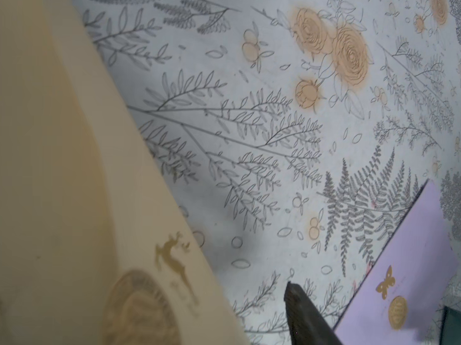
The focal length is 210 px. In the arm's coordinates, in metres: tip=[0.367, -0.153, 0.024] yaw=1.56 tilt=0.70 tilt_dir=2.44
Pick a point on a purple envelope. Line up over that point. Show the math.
Purple envelope: at (384, 323)
Going straight down, the gripper lands at: (224, 282)
Error right in the picture ≈ 0.144 m
Error up in the picture ≈ -0.060 m
Picture right, in the arm's axes = (cos(yaw), sin(yaw)) = (cos(1.56), sin(1.56)) = (0.011, 1.000)
Picture up, in the arm's axes = (-sin(yaw), cos(yaw)) = (-1.000, 0.011)
Move = error right × picture right + error up × picture up = 0.144 × (0.011, 1.000) + (-0.060) × (-1.000, 0.011) = (0.062, 0.143) m
Target = tip + move = (0.367, -0.153) + (0.062, 0.143) = (0.429, -0.010) m
Distance to move = √(0.062² + 0.143²) = 0.156 m
Lined up before the move (within 0.02 m)? 0.156 ≥ 0.02, so no
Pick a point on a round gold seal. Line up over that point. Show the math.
Round gold seal: at (399, 306)
Going straight down, the gripper lands at: (224, 282)
Error right in the picture ≈ 0.166 m
Error up in the picture ≈ -0.053 m
Picture right, in the arm's axes = (cos(yaw), sin(yaw)) = (cos(1.56), sin(1.56)) = (0.011, 1.000)
Picture up, in the arm's axes = (-sin(yaw), cos(yaw)) = (-1.000, 0.011)
Move = error right × picture right + error up × picture up = 0.166 × (0.011, 1.000) + (-0.053) × (-1.000, 0.011) = (0.055, 0.165) m
Target = tip + move = (0.367, -0.153) + (0.055, 0.165) = (0.422, 0.012) m
Distance to move = √(0.055² + 0.165²) = 0.174 m
Lined up before the move (within 0.02 m)? 0.174 ≥ 0.02, so no
